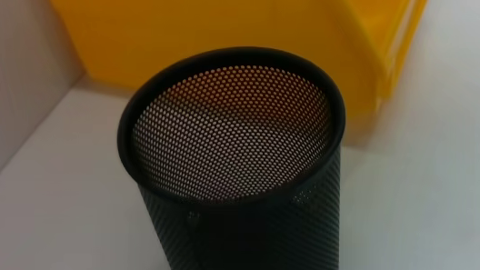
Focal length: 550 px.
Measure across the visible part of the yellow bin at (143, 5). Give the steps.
Real size ≈ 21.7 cm
Edge pixels: (67, 29), (415, 29)
Size in pixels = 415 - 67 = 348 px
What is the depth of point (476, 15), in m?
0.41
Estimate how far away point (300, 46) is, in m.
0.29
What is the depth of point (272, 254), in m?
0.20
